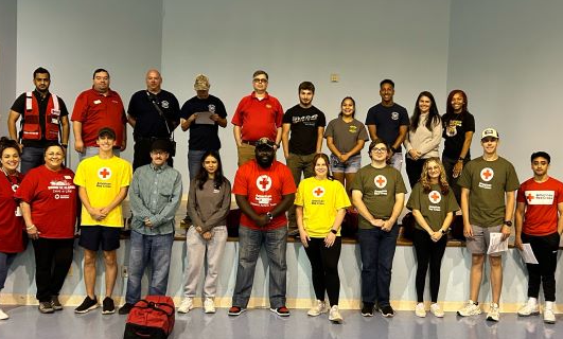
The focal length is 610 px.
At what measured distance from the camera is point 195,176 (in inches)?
214

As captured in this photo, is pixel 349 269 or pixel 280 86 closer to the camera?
pixel 349 269

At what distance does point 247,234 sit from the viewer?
212 inches

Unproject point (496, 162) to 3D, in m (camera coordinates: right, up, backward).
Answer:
(1.91, 0.06, -5.39)

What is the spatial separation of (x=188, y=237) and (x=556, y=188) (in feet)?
10.7

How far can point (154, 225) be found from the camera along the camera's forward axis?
17.0 ft

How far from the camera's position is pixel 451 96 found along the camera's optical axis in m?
6.14

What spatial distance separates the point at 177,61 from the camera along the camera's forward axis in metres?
9.97

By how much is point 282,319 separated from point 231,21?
19.7ft

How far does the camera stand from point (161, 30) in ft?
32.7

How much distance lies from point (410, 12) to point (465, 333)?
6.39 m

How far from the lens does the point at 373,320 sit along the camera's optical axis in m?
5.30

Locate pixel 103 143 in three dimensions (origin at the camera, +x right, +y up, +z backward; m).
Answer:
(-1.49, 0.22, -5.24)

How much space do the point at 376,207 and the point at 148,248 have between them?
2014 mm

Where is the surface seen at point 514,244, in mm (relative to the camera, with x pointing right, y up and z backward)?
(2152, -689, -5566)

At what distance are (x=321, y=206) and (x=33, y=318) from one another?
2.59 metres

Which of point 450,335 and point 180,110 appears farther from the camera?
point 180,110

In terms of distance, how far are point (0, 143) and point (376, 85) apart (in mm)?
6199

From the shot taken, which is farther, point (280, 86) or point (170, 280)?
point (280, 86)

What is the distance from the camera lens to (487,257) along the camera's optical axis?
5.76m

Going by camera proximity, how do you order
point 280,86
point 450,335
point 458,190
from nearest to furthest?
point 450,335, point 458,190, point 280,86

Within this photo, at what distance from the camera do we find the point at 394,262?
223 inches

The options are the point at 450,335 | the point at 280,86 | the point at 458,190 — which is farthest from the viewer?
the point at 280,86
